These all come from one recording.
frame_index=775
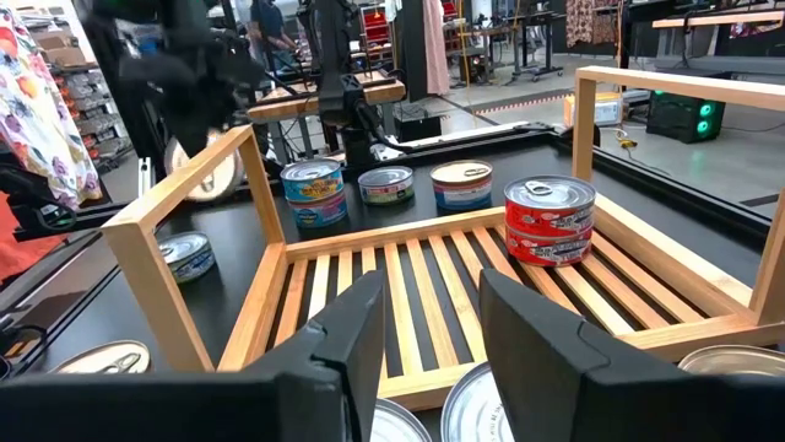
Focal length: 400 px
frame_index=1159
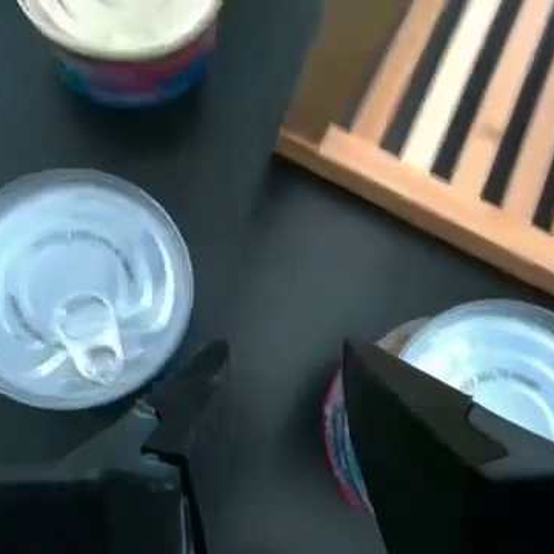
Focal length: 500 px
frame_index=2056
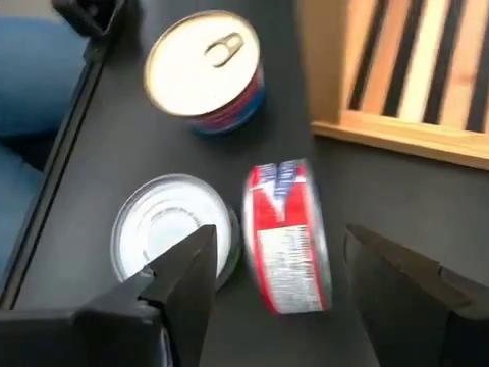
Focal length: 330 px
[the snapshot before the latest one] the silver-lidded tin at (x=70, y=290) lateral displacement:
left by 7 cm
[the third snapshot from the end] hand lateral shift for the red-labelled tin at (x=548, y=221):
right by 14 cm
